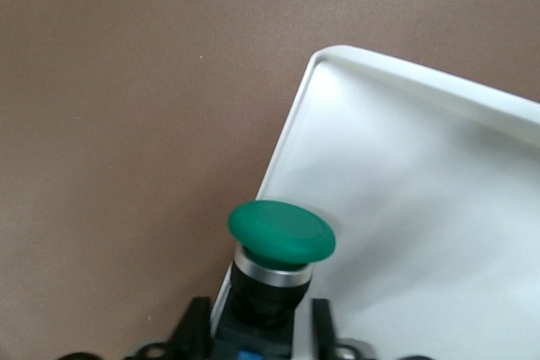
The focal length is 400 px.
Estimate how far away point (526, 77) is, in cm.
21.8
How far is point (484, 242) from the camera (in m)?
0.174
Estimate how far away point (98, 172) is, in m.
0.254
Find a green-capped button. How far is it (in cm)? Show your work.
Pixel: (282, 236)
Edge pixels: (228, 223), (333, 249)
Apparent size = sqrt((333 - 228)^2 + (249 - 223)^2) = 108 px
Actual size ≈ 3.9 cm
Distance = focal length * actual size / apparent size = 400 * 3.9 / 108 = 14.4 cm
